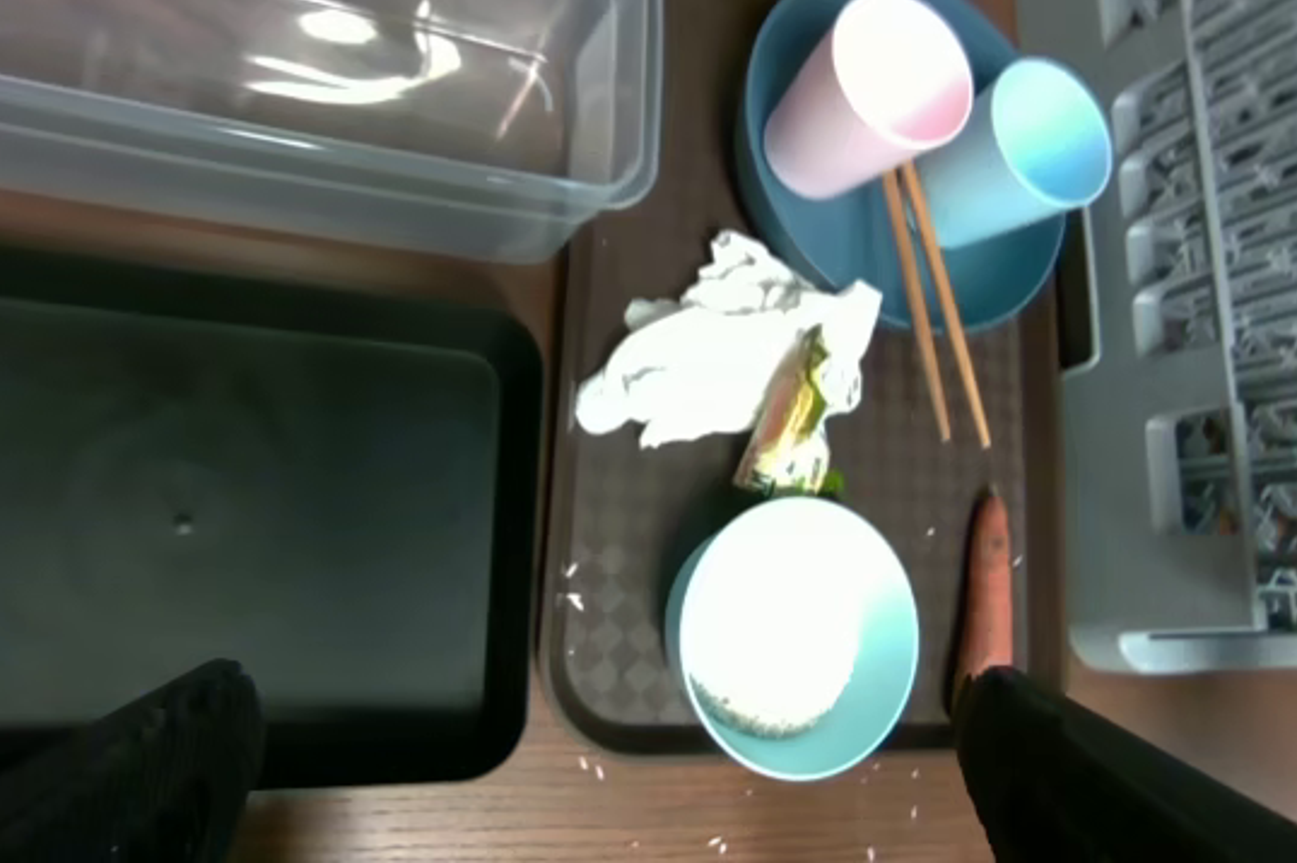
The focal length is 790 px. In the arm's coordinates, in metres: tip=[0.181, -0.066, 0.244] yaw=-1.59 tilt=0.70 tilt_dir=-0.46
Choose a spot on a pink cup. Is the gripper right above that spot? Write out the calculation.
Pink cup: at (888, 95)
Spot straight below the gripper: (401, 605)
Offset right in the picture: about 0.210 m
Offset up in the picture: about 0.243 m
Picture right, in the arm's axes = (cos(yaw), sin(yaw)) = (cos(-1.59), sin(-1.59)) = (-0.019, -1.000)
Picture up, in the arm's axes = (-sin(yaw), cos(yaw)) = (1.000, -0.019)
Move = offset right * picture right + offset up * picture up = 0.210 * (-0.019, -1.000) + 0.243 * (1.000, -0.019) = (0.239, -0.215) m
Goal = tip + move = (0.181, -0.066) + (0.239, -0.215) = (0.420, -0.281) m
Distance to move = sqrt(0.239^2 + (-0.215)^2) = 0.321 m
Lined up (within 0.02 m)? 0.321 >= 0.02, so no
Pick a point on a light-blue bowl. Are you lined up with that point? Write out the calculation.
Light-blue bowl: at (787, 524)
Spot straight below the gripper: (401, 605)
Offset right in the picture: about 0.168 m
Offset up in the picture: about 0.037 m
Picture right, in the arm's axes = (cos(yaw), sin(yaw)) = (cos(-1.59), sin(-1.59)) = (-0.019, -1.000)
Picture up, in the arm's axes = (-sin(yaw), cos(yaw)) = (1.000, -0.019)
Move = offset right * picture right + offset up * picture up = 0.168 * (-0.019, -1.000) + 0.037 * (1.000, -0.019) = (0.034, -0.169) m
Goal = tip + move = (0.181, -0.066) + (0.034, -0.169) = (0.215, -0.235) m
Distance to move = sqrt(0.034^2 + (-0.169)^2) = 0.172 m
Lined up (within 0.02 m)? 0.172 >= 0.02, so no
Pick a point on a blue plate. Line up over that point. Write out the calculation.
Blue plate: at (830, 235)
Spot straight below the gripper: (401, 605)
Offset right in the picture: about 0.219 m
Offset up in the picture: about 0.197 m
Picture right, in the arm's axes = (cos(yaw), sin(yaw)) = (cos(-1.59), sin(-1.59)) = (-0.019, -1.000)
Picture up, in the arm's axes = (-sin(yaw), cos(yaw)) = (1.000, -0.019)
Move = offset right * picture right + offset up * picture up = 0.219 * (-0.019, -1.000) + 0.197 * (1.000, -0.019) = (0.193, -0.223) m
Goal = tip + move = (0.181, -0.066) + (0.193, -0.223) = (0.374, -0.289) m
Distance to move = sqrt(0.193^2 + (-0.223)^2) = 0.295 m
Lined up to begin with (within 0.02 m)? 0.295 >= 0.02, so no
